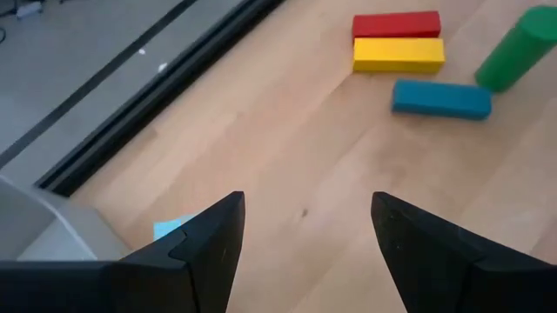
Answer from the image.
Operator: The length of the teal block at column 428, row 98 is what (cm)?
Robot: Roughly 7.4 cm at its longest.
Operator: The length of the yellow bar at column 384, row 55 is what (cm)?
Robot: Roughly 7.6 cm at its longest.
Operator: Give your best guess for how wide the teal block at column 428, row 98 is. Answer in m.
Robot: 0.027 m, roughly.
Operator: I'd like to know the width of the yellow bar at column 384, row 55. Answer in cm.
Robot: That'd be about 2.8 cm.
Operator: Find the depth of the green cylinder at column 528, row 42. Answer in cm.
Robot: Somewhere near 18.8 cm.
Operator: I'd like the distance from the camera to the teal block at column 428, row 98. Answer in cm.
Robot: 22.8 cm from the camera.
